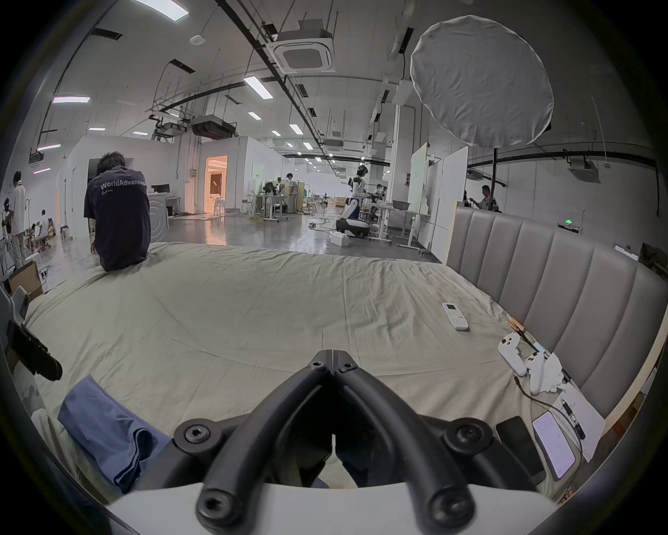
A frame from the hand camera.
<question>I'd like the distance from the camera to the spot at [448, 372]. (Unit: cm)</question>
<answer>I'd say 32.4 centimetres.</answer>
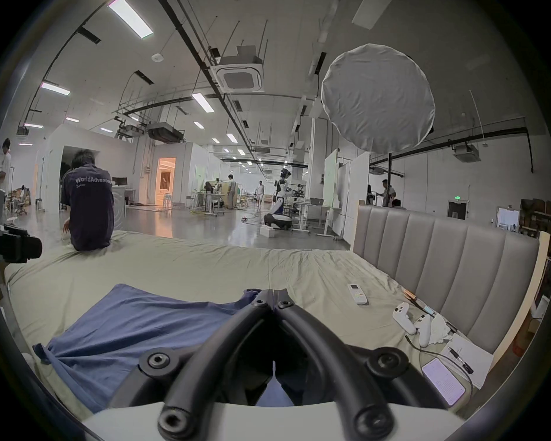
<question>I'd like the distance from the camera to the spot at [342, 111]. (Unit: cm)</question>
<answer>I'd say 101.5 centimetres.</answer>
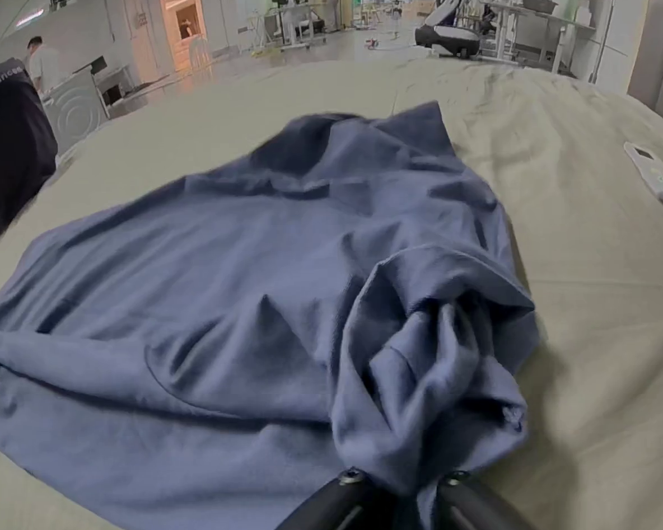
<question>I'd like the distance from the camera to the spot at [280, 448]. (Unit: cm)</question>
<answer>I'd say 13.5 centimetres.</answer>
